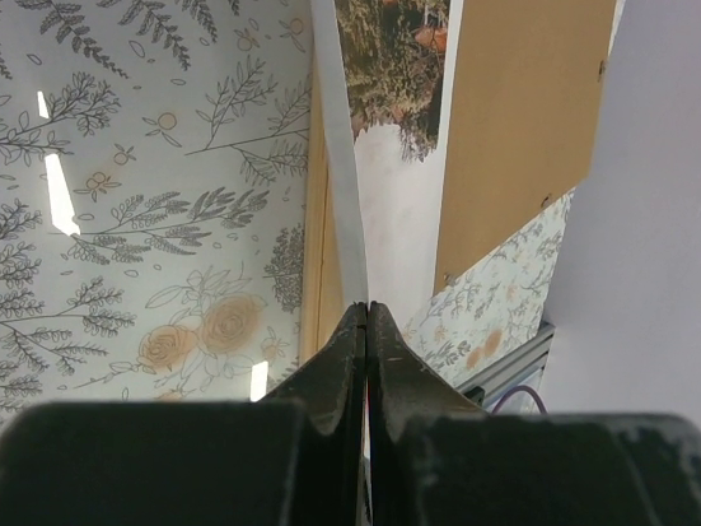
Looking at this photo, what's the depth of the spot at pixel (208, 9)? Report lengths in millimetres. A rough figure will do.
231 mm.

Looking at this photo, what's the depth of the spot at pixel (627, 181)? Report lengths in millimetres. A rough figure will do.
626 mm.

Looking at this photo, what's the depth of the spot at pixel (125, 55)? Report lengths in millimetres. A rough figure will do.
215 mm.

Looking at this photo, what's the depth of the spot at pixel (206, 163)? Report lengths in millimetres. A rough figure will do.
260 mm.

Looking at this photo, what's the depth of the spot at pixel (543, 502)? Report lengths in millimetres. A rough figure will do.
30 mm.

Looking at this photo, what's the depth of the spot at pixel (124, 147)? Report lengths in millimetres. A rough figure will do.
229 mm.

